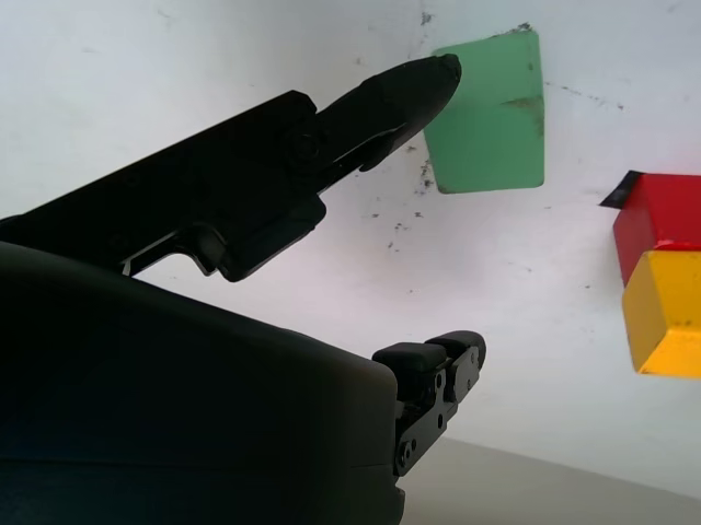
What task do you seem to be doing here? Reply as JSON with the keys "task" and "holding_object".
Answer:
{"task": "possibly picking up or placing coloured blocks", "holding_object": false}
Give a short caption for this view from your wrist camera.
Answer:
Open gripper above coloured items
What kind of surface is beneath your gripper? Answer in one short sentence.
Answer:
It is a flat white surface with some dark scuffs and specks.
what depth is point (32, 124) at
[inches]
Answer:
11.7
